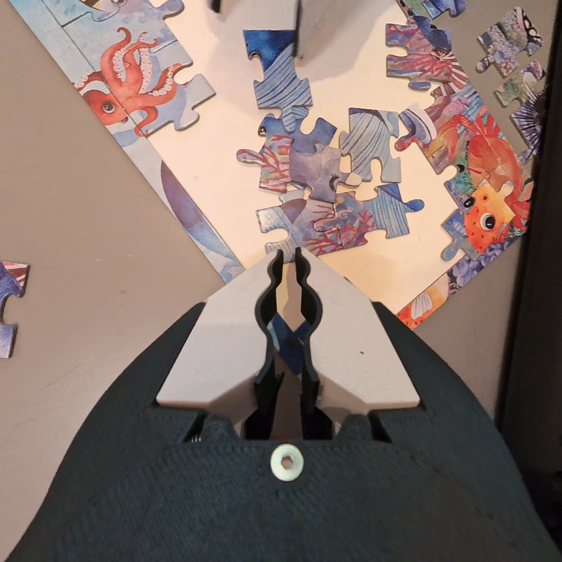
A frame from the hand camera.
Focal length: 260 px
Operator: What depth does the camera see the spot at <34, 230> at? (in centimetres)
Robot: That's 13.6 centimetres.
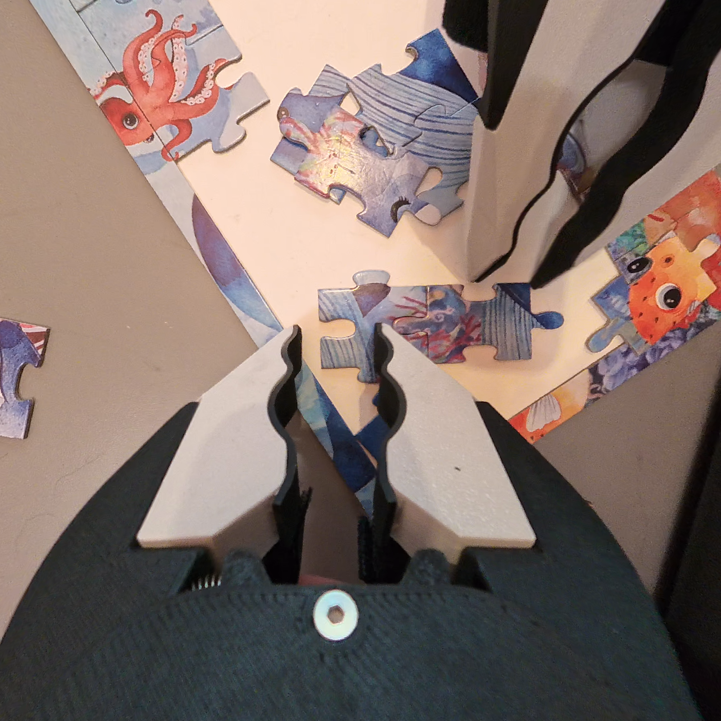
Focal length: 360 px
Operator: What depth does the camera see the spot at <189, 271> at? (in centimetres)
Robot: That's 14.5 centimetres.
